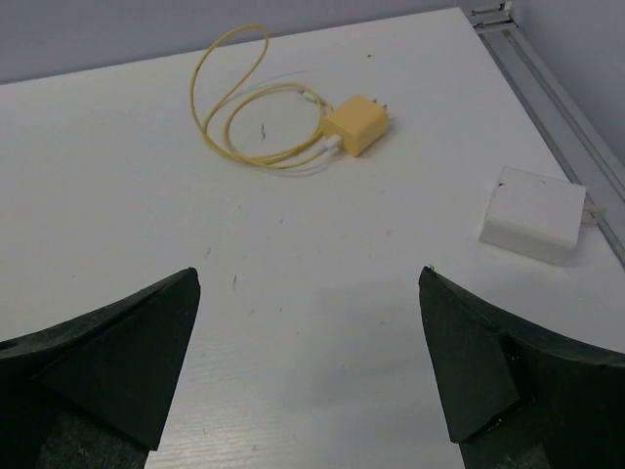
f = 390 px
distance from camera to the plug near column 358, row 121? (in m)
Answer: 0.325m.
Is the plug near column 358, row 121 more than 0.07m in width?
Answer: Nope.
